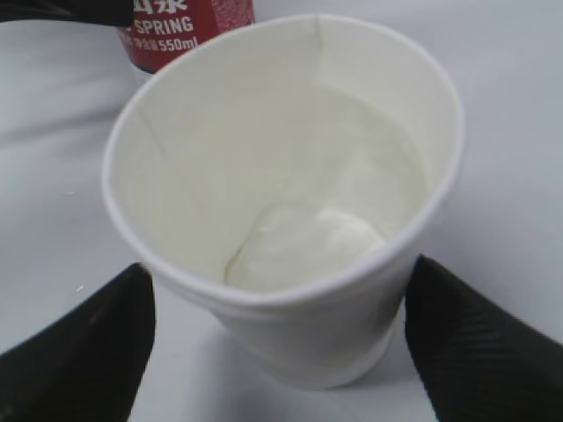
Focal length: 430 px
Input: Give me the in-plane correction for aiming the gripper at the cup at (290, 211).
Output: Before approaching the cup at (290, 211), the arm must first move 0.5 cm right and 0.1 cm up.
Input: How much reach is still needed along the approach axis to get level with the cup at (290, 211)?
Output: The fingertips would draw level with the cup at (290, 211) after a forward move of 4.4 cm.
